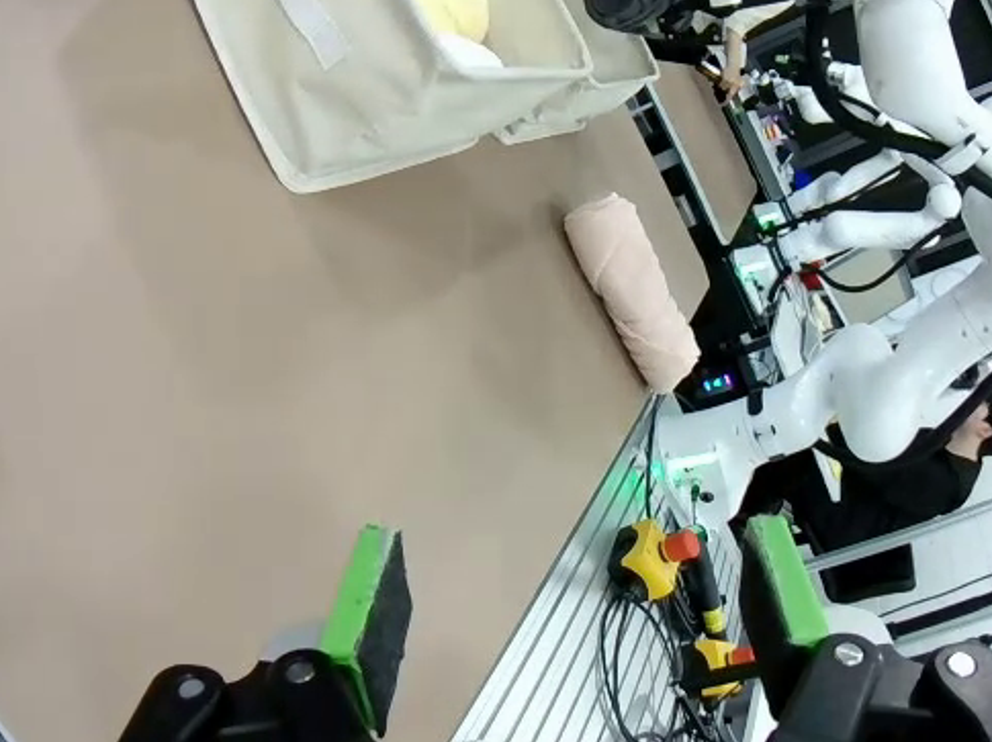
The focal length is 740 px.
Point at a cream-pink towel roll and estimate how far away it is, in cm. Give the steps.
Location: (604, 229)
Endpoints: (592, 203), (676, 385)
Span in pixels = sqrt((676 - 592)**2 + (385 - 203)**2) = 200 px
Physical span ~ 21.3 cm
Depth = focal length * physical span / span in pixels = 740 * 21.3 / 200 = 78.8 cm
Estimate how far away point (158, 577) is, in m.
0.268
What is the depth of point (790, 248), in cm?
212.4
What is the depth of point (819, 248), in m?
2.066
